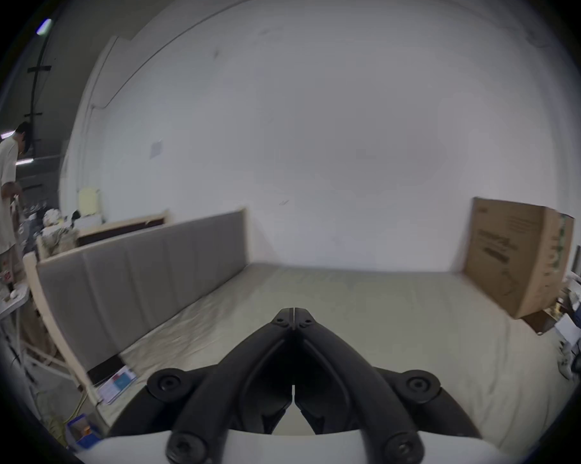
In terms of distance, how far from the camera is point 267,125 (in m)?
1.068

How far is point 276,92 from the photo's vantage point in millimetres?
1002

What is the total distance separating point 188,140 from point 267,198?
0.924 m

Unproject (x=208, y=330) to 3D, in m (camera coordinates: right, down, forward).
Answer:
(-0.296, 0.356, 0.551)

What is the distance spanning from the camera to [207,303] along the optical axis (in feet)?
2.410

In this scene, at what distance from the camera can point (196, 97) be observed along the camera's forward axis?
3.907ft

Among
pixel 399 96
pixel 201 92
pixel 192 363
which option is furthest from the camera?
pixel 201 92

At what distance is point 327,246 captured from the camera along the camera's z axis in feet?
3.629

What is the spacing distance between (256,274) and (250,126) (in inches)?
38.78

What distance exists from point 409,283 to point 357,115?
1.020 m

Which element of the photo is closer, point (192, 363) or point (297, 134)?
point (192, 363)

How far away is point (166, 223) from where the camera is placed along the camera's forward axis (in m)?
1.446

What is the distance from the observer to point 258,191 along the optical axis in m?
1.172

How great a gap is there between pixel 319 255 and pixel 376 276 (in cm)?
37.4

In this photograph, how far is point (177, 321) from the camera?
57.7 cm

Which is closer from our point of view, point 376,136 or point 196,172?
point 376,136

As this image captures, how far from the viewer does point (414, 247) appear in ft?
3.098

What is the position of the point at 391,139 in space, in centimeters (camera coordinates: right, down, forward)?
(58.8, -54.5, 86.8)

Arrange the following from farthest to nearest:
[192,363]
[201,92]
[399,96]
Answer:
1. [201,92]
2. [399,96]
3. [192,363]

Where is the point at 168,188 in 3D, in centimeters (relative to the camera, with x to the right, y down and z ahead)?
(-114.2, -40.4, 142.5)

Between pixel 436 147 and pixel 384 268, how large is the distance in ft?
2.719

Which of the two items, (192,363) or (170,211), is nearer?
(192,363)

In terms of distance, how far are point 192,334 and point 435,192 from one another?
140.0 centimetres
